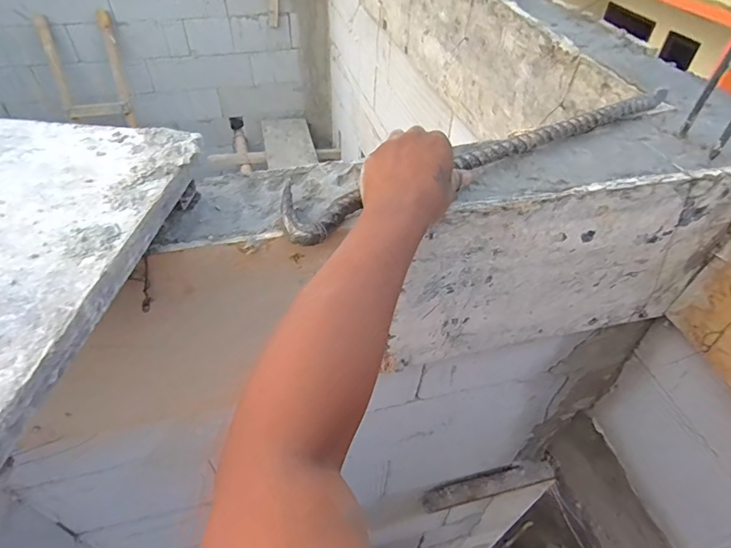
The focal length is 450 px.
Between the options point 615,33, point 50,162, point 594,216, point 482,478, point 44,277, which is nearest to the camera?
point 44,277

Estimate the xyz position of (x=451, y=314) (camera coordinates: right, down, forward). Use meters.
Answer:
(0.100, 0.047, 0.522)

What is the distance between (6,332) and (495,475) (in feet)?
3.480

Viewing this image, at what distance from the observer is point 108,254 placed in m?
0.279

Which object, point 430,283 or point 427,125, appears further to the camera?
point 427,125

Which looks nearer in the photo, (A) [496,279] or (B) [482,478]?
(A) [496,279]

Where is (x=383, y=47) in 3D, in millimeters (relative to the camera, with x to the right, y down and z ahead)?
(76, -959, 1889)

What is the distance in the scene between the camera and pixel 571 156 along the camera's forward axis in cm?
47.9

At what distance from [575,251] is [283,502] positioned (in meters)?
0.426

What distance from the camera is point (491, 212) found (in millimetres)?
423

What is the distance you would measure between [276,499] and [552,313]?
0.490 metres

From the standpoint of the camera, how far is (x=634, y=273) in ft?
1.835

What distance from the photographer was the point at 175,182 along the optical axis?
1.146ft

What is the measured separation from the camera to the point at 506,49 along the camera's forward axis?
0.973 m

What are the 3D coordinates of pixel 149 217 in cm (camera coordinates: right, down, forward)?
(-15.2, -4.0, 31.5)

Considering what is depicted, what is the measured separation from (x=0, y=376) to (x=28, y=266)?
0.265 feet

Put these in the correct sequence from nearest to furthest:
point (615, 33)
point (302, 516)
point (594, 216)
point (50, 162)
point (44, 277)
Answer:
point (302, 516) < point (44, 277) < point (50, 162) < point (594, 216) < point (615, 33)

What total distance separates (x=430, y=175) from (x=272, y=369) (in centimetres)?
20.9

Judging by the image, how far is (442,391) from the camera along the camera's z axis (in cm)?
69.0

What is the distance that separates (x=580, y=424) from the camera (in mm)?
899

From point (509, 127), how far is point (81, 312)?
979 millimetres

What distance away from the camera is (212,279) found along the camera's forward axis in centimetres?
40.3
